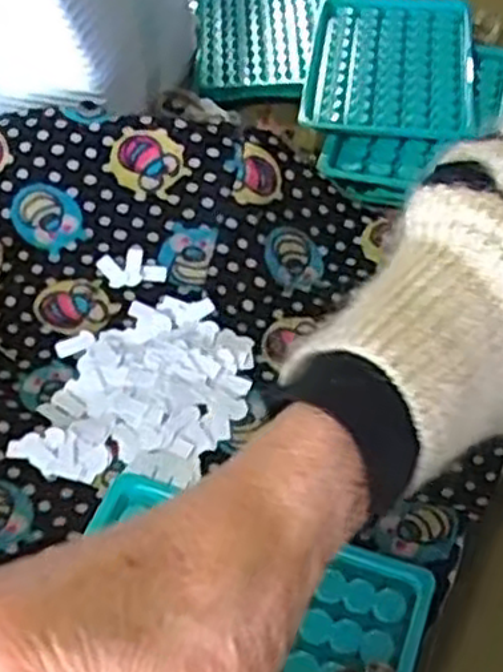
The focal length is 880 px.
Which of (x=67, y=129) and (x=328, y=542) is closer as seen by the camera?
(x=328, y=542)

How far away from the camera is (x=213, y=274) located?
416 millimetres

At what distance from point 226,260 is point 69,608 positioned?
236 mm

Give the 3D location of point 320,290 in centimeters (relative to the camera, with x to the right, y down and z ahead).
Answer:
(3.3, -2.2, 41.6)

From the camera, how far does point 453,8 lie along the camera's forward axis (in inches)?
21.02

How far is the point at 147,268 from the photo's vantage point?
41.5 cm

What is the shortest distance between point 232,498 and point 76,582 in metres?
0.041

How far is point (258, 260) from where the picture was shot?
41.7 cm

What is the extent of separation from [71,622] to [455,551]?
178 millimetres

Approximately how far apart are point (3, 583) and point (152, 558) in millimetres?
33

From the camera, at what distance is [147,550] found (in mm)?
213

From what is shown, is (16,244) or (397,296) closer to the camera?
(397,296)

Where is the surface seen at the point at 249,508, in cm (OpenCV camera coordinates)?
(0.0, 4.2, 21.9)

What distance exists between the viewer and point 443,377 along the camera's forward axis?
0.249 metres

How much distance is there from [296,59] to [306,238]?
0.533 ft

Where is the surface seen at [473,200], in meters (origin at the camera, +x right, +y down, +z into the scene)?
(0.070, -0.043, 0.270)

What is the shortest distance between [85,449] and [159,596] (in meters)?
0.179

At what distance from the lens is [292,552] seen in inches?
8.57

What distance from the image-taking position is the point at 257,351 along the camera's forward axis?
0.406 meters

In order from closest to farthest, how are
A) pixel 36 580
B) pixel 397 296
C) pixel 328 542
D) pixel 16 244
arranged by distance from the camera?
pixel 36 580
pixel 328 542
pixel 397 296
pixel 16 244

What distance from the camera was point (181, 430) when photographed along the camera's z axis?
0.381 m

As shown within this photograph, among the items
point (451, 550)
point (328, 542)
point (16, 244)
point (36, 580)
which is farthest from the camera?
point (16, 244)
